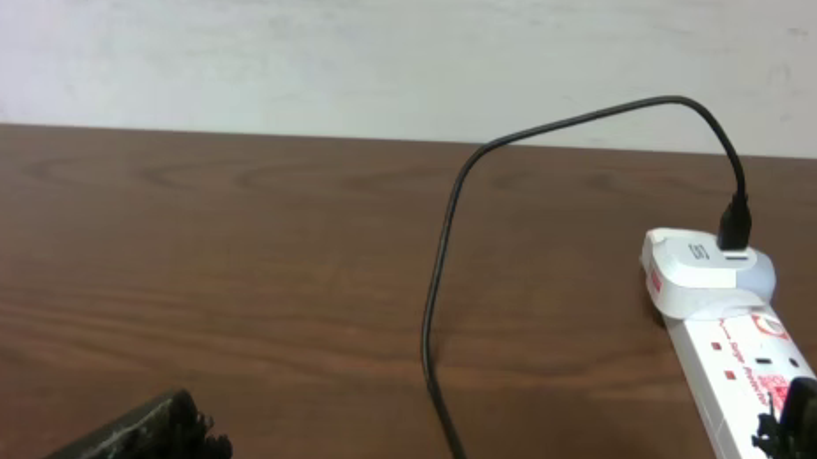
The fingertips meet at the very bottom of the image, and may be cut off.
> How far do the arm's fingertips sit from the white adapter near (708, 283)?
From the fingertips, the distance to the white adapter near (708, 283) comes to 10.6 in.
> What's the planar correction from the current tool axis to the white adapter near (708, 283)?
The sideways and vertical offset from the gripper's axis to the white adapter near (708, 283) is 5.1 in right and 3.7 in down.
